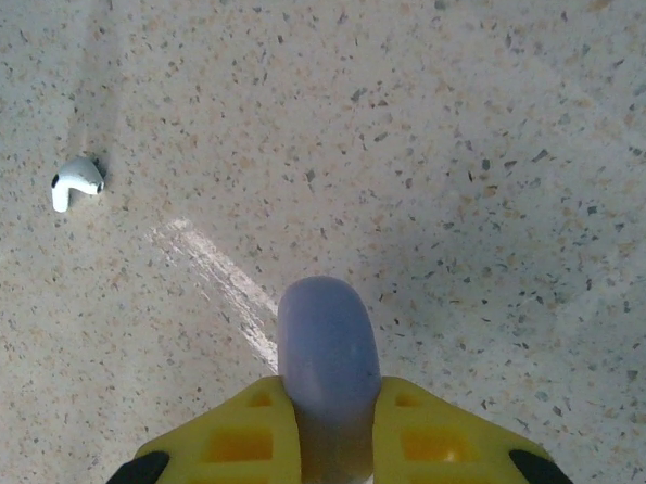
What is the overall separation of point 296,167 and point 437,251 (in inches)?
2.26

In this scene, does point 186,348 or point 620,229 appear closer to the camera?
point 620,229

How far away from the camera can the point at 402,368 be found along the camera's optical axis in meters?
0.15

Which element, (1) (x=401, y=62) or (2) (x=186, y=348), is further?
(2) (x=186, y=348)

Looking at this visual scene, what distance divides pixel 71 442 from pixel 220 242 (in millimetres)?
146

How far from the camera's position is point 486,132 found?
5.13 inches

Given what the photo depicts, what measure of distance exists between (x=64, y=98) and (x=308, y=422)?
0.19 metres

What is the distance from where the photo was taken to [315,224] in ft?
0.51

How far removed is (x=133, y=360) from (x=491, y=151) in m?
0.17

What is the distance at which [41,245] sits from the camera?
0.675 feet

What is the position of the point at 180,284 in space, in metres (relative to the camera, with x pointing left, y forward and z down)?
(0.060, 0.180, 0.018)

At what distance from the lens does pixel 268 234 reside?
0.531 feet

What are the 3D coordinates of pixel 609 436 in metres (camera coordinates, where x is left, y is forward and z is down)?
(-0.090, 0.130, 0.061)

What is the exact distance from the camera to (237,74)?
157 millimetres

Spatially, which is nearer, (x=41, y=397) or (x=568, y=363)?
(x=568, y=363)

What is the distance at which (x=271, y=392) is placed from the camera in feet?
0.27

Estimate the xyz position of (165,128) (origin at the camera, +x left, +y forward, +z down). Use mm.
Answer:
(63, 171, -45)

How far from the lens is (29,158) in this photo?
200 millimetres

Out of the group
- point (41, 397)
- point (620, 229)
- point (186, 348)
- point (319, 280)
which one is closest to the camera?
point (319, 280)

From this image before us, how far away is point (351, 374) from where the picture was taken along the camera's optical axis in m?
0.08

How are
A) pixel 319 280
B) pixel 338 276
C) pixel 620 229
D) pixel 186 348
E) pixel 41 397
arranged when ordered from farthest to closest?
1. pixel 41 397
2. pixel 186 348
3. pixel 338 276
4. pixel 620 229
5. pixel 319 280

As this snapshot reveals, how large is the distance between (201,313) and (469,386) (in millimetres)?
109

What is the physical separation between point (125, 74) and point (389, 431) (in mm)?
172
